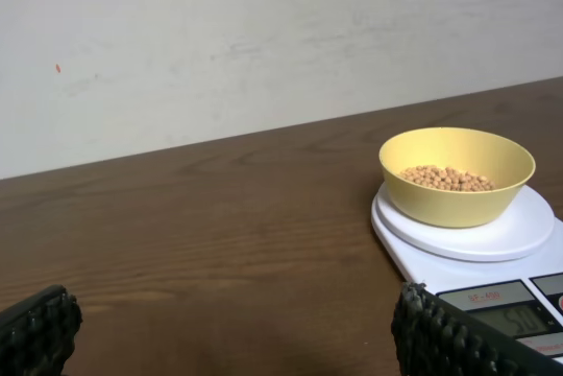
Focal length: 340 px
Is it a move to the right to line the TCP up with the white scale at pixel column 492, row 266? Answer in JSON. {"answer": true}
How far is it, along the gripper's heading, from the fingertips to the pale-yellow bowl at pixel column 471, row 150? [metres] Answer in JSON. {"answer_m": 0.24}
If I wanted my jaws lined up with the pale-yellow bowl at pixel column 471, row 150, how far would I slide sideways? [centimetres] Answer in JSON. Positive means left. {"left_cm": -23}
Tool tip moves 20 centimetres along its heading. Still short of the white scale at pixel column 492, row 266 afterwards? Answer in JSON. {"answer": false}
